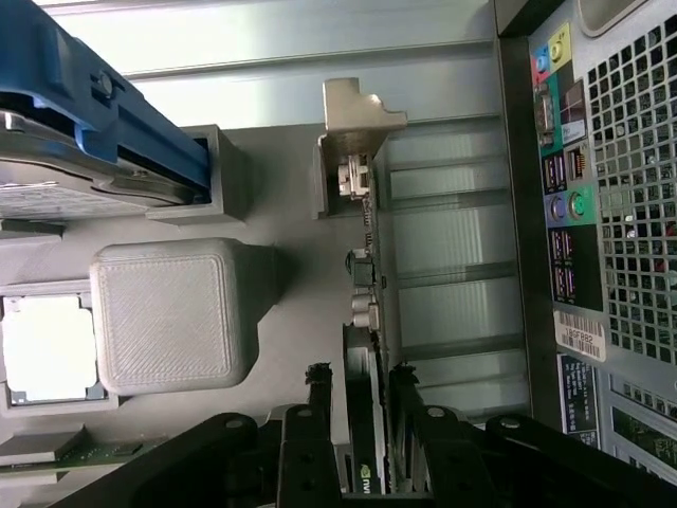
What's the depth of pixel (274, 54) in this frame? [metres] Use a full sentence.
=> The depth of pixel (274, 54) is 0.219 m.
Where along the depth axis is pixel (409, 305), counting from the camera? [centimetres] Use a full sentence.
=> Seen from the camera, pixel (409, 305) lies at a depth of 22.5 cm.
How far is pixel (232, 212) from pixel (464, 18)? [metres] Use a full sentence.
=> Measured in 3D, the distance from pixel (232, 212) to pixel (464, 18) is 0.159 m.
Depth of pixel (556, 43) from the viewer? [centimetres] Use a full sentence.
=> From where the picture was taken, pixel (556, 43) is about 18.3 cm away.
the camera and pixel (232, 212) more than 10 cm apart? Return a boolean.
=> True
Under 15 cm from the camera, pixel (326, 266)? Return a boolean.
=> False
